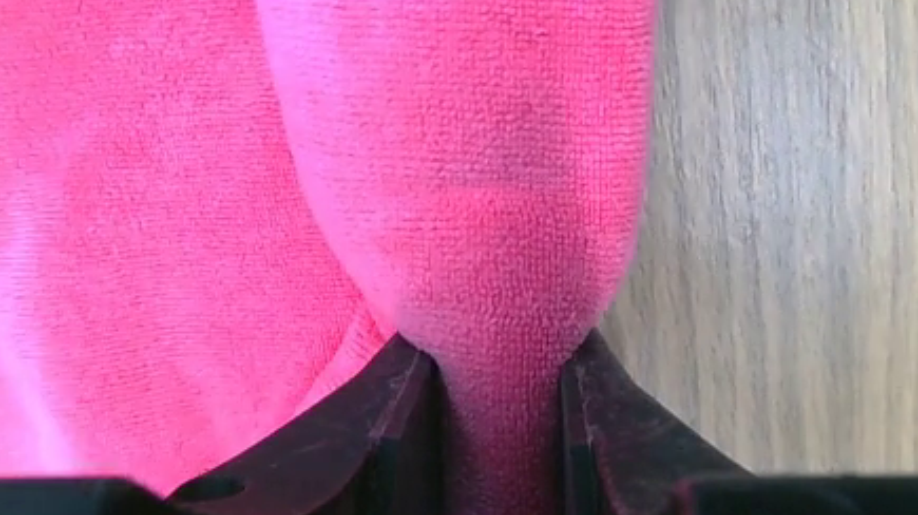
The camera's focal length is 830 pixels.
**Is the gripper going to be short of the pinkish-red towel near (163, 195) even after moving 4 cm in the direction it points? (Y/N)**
N.

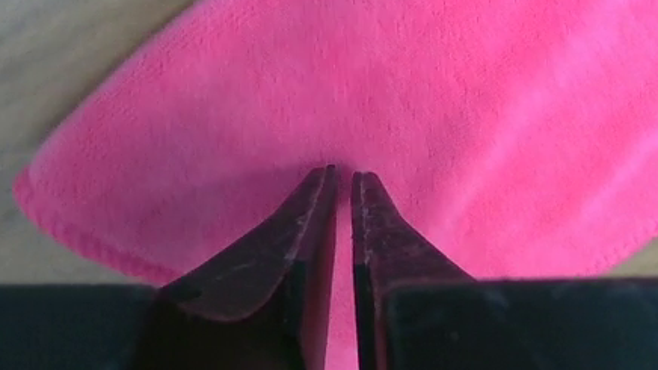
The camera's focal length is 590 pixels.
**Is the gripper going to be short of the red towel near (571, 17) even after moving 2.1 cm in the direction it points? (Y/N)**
Y.

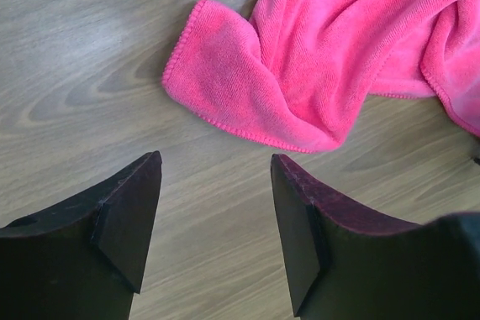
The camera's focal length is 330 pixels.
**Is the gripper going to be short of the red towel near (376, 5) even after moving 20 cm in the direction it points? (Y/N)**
N.

